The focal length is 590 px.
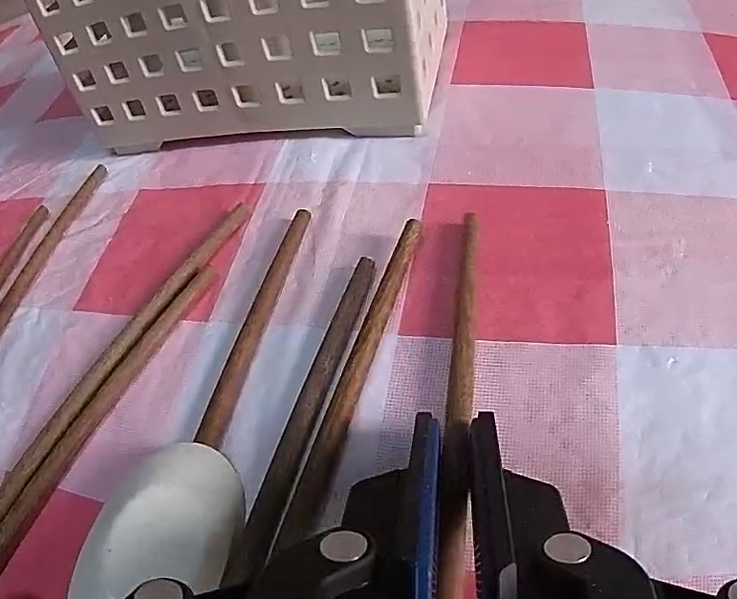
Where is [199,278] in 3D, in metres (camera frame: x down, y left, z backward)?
(-0.006, 0.052, -0.175)

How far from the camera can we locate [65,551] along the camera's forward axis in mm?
132

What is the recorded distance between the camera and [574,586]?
0.212ft

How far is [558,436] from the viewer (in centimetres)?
12.8

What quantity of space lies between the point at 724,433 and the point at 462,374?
65mm

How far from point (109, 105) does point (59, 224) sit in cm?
5.0

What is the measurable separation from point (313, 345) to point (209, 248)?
52 millimetres

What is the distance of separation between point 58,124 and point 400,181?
19.8 centimetres

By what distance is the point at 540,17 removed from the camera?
242 mm

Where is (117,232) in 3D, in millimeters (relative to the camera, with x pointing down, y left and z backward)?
(-24, 92, -202)

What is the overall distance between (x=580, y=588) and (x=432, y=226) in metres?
0.124

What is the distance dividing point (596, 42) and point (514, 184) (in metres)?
0.101

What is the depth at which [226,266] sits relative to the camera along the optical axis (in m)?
0.180

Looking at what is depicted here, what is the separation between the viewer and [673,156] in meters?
0.174

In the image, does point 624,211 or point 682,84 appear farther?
point 682,84

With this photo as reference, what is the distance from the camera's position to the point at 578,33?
0.228 meters

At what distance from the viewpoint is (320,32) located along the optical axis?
17.1 centimetres

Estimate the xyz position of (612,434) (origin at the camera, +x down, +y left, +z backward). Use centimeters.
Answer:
(3.1, -5.5, -12.5)

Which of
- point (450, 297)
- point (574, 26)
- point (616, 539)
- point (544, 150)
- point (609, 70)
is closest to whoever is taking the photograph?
point (616, 539)

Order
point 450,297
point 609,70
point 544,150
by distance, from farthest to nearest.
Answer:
point 609,70 → point 544,150 → point 450,297

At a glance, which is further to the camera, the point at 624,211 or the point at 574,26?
the point at 574,26

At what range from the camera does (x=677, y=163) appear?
0.171m

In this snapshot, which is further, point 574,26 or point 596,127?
point 574,26
